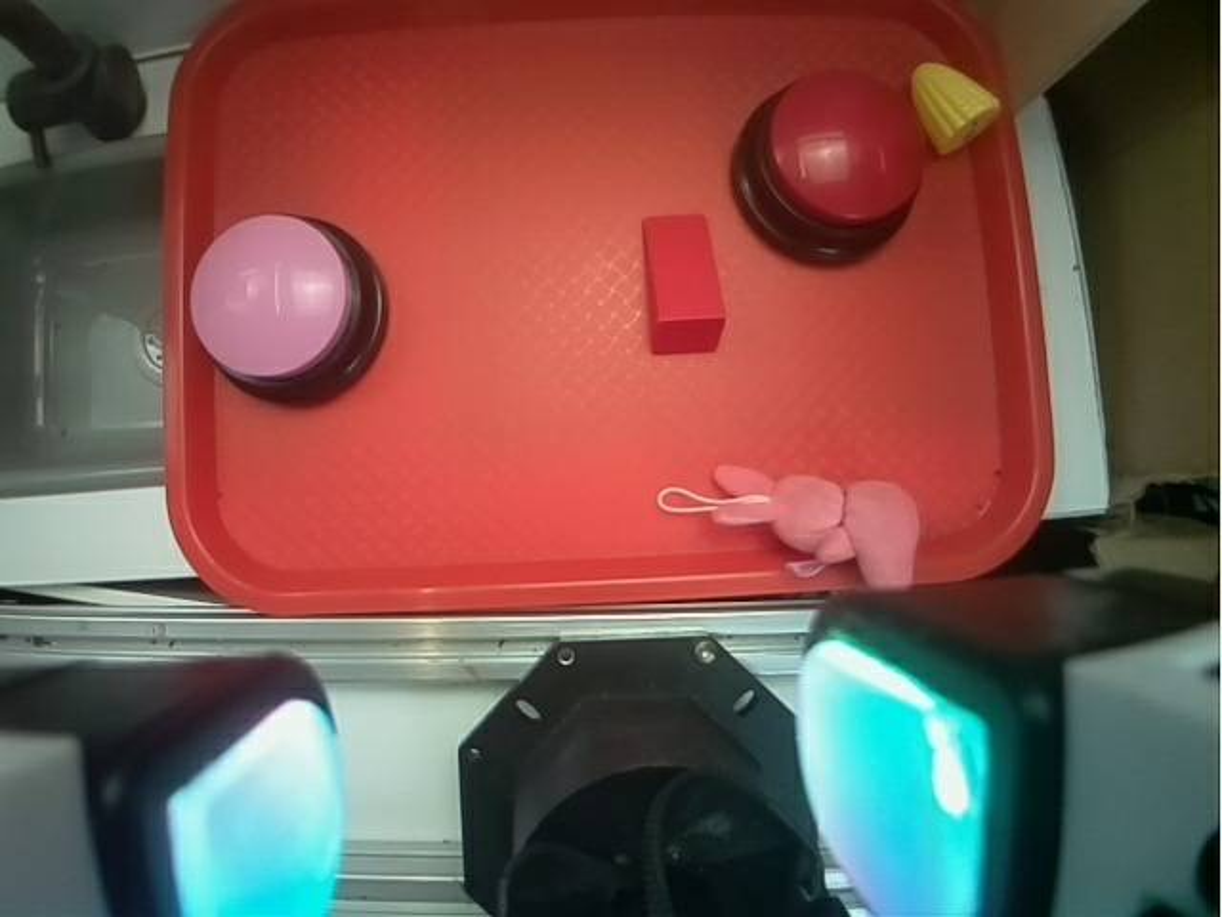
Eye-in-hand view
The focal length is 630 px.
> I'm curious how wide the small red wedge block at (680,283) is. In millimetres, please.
32 millimetres
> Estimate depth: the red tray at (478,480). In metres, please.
0.291 metres
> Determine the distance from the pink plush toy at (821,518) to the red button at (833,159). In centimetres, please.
15.6 centimetres
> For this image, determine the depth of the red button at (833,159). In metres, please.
0.268 metres
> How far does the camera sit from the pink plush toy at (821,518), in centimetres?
26.3 centimetres
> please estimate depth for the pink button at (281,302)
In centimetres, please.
26.0 centimetres
